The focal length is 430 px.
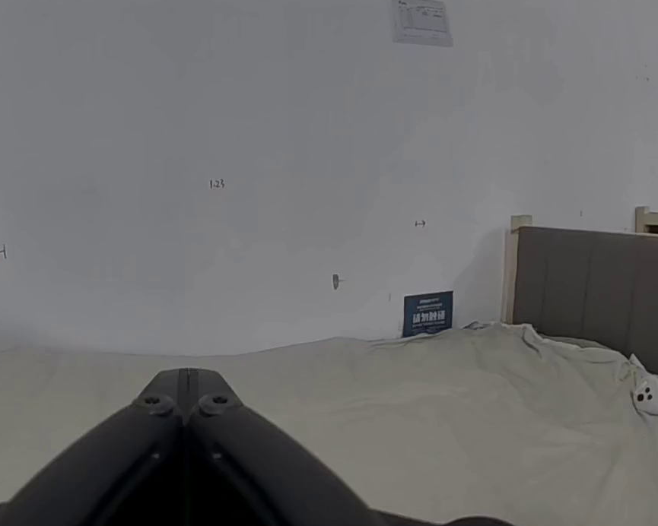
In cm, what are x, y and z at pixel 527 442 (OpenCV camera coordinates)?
(35.3, 30.6, 67.3)

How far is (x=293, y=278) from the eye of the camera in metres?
1.224

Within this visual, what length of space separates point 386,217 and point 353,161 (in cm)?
19.1

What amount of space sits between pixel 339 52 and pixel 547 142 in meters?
0.837

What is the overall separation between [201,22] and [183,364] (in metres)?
0.945

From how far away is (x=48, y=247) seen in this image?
3.305 feet

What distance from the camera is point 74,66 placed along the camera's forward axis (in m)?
0.952

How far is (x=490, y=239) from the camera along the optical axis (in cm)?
141.0

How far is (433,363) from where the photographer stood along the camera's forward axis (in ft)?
3.483

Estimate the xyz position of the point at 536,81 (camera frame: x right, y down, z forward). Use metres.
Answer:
(0.801, -0.598, 1.410)

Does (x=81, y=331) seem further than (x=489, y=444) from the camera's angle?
Yes

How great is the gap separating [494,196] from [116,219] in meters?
1.181

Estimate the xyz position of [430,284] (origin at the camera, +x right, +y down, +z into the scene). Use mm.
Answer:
(322, 73, 1361)

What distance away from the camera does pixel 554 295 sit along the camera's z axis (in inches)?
45.12

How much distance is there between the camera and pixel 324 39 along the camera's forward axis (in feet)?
3.804

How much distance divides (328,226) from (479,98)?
675 mm

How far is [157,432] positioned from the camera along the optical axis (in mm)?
82

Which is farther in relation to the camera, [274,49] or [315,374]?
[274,49]

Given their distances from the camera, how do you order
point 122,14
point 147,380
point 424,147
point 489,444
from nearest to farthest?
point 489,444, point 147,380, point 122,14, point 424,147

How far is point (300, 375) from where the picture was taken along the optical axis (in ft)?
3.272

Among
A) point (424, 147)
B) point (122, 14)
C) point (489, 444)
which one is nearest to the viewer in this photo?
point (489, 444)

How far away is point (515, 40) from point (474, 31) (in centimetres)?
18.9
